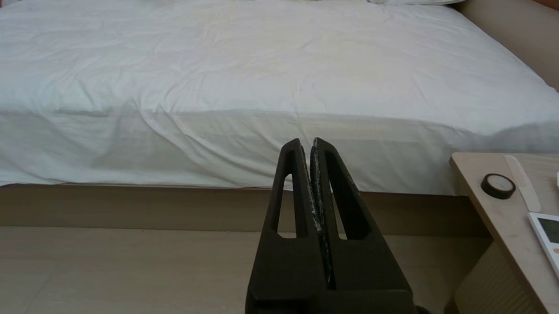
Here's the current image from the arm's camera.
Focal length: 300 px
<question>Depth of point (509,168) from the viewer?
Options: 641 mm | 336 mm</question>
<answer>641 mm</answer>
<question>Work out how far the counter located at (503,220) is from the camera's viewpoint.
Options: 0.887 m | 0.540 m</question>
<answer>0.540 m</answer>
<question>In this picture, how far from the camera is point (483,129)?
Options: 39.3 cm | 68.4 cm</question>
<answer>68.4 cm</answer>
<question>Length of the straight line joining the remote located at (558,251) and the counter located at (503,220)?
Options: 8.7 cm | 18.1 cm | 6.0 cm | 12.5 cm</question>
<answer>8.7 cm</answer>
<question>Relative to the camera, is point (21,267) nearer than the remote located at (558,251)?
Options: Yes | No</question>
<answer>No</answer>
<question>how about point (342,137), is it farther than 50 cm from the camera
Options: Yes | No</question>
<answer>Yes</answer>
